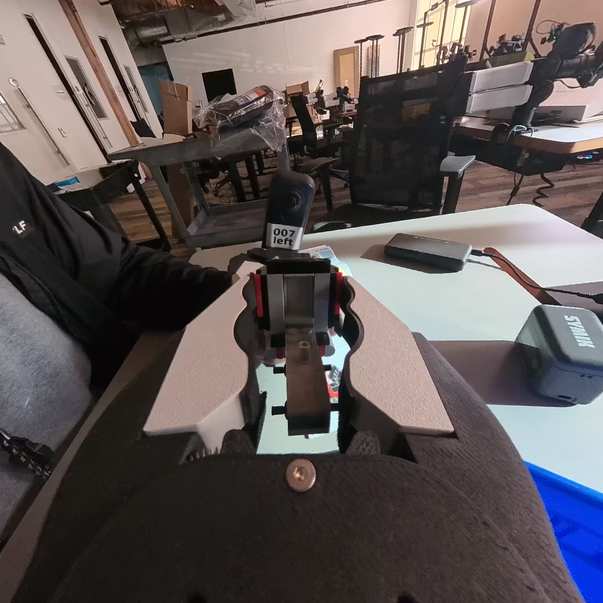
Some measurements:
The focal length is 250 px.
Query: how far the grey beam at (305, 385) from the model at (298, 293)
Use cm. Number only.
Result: 4.5
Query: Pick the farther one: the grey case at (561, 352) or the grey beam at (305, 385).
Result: grey case
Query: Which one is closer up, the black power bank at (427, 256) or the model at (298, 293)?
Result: model
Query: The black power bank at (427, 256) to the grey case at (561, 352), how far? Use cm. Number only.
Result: 23.9
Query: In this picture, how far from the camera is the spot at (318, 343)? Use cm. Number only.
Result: 14.9
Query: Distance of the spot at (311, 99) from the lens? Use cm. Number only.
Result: 468.8
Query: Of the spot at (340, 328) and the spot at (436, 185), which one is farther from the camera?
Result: spot at (436, 185)
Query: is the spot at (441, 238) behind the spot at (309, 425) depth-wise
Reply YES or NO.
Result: YES
